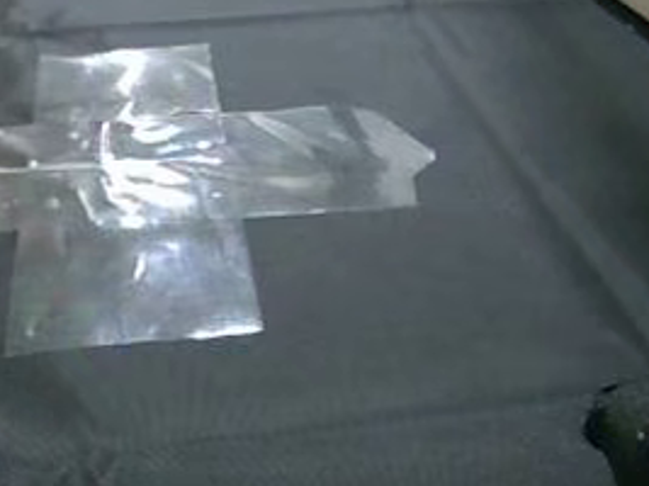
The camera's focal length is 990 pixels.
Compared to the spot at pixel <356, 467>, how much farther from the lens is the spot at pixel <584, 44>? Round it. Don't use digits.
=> sixteen centimetres
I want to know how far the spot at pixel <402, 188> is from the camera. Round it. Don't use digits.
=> twenty-seven centimetres
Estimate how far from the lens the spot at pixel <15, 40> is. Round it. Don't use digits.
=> thirty-five centimetres
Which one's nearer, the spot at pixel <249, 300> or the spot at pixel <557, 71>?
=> the spot at pixel <249, 300>
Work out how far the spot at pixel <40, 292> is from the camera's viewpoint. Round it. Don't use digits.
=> twenty-three centimetres
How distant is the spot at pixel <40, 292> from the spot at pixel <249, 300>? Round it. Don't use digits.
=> five centimetres
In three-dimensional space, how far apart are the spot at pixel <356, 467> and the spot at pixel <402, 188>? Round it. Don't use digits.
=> ten centimetres
